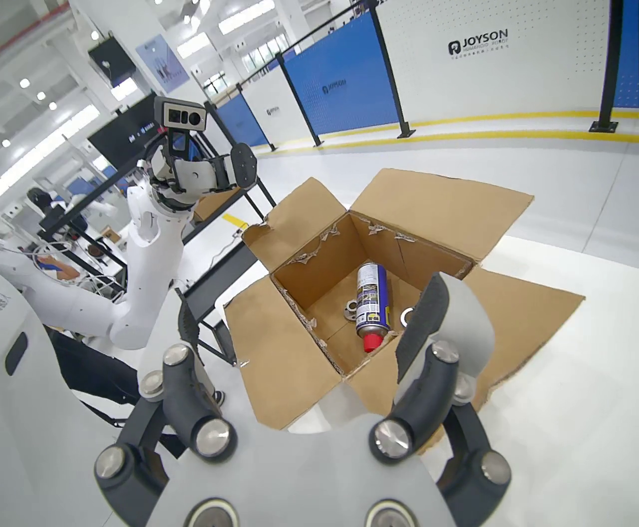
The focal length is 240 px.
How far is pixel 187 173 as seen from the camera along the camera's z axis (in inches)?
12.84

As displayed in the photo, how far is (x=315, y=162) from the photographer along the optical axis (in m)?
2.97

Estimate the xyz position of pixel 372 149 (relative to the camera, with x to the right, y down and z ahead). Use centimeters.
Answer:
(61.8, -124.9, 252.3)

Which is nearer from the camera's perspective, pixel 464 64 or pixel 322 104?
pixel 464 64

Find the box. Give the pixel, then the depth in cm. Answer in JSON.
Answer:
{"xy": [399, 210], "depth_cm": 45.7}

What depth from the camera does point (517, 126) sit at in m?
1.65

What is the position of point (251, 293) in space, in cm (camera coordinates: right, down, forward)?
(-12.8, 5.5, 49.9)

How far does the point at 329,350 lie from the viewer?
0.52 m

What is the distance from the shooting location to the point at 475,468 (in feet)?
0.21

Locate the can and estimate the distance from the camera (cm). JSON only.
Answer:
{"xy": [372, 305], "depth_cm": 46.9}

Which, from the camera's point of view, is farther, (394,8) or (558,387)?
(394,8)

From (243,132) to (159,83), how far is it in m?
1.39

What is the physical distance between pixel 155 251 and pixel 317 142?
3.26m

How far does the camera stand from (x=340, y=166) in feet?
8.49

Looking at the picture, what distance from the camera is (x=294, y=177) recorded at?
9.641 feet

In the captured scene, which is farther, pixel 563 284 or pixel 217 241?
pixel 217 241

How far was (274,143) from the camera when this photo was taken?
4.05 meters

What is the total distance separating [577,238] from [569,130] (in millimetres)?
994

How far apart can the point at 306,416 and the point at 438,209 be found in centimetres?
44.5
